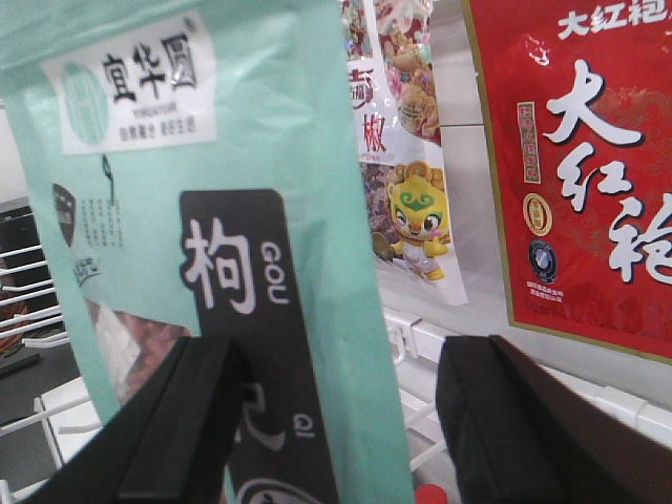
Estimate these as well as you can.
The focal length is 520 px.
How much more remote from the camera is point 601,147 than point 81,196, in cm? 11.4 centimetres
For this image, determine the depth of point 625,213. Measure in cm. 26.0 centimetres
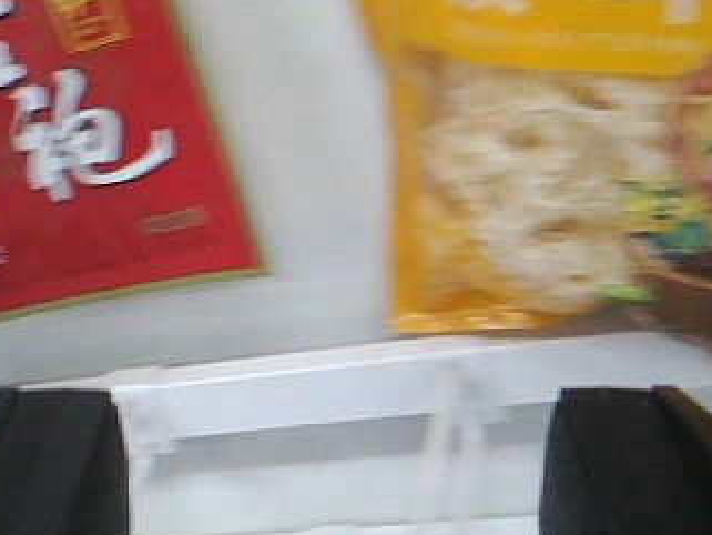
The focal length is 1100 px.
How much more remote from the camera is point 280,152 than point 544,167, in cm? 8.2 centimetres
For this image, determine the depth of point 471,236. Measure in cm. 39.6 centimetres
